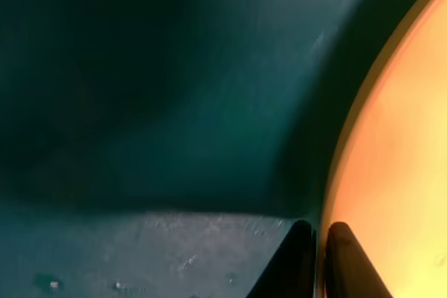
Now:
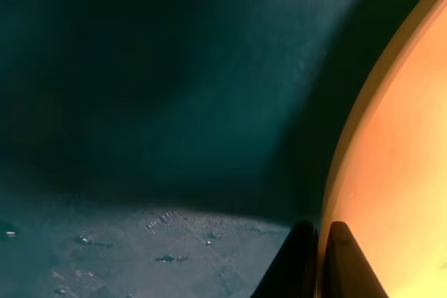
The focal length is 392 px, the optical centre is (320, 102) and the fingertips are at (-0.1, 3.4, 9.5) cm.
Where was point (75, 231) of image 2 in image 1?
[110, 277]
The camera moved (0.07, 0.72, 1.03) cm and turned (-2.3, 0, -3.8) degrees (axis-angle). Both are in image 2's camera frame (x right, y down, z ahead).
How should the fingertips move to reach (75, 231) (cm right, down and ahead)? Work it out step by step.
Match in image 1: (110, 277)
Lens distortion: small
Corrected for the turn = (110, 277) rotated by (2.3, 0, 3.8) degrees = (103, 245)
Disparity in x = 103 - 75 = 28 px
Pixels from centre = 103 - 320 = -217 px
Depth = (focal length × move right - pixels from centre × move ahead) / disparity = (392 × 0.07 - (-217) × 1.03) / 28 = (27.44 - (-223.51)) / 28 = 250.95 / 28 = 9.0 cm
Right of the camera = (x - centre x) × depth / focal length = (75 - 320) × 9.0 / 392 = -5.6 cm
Down from the camera = (y - centre y) × depth / focal length = (231 - 102) × 9.0 / 392 = 3.0 cm
From the fingertips = (right, down, depth) - fingertips = (-5.6, 3.0, 9.0) - (-0.1, 3.4, 9.5) = (-5.5, -0.4, -0.5) cm
Would the fingertips close on that exact spot? no
